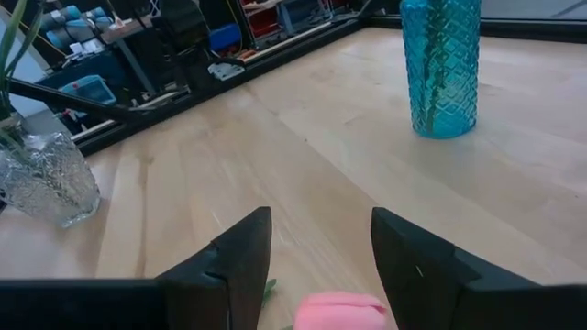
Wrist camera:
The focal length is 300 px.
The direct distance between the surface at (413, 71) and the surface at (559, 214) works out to 14.3 cm.
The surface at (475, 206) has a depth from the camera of 19.6 cm.
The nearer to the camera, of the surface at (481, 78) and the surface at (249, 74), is the surface at (481, 78).
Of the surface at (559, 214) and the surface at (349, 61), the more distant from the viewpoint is the surface at (349, 61).
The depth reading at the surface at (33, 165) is 29.5 cm.
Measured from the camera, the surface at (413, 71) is 24.7 cm away.
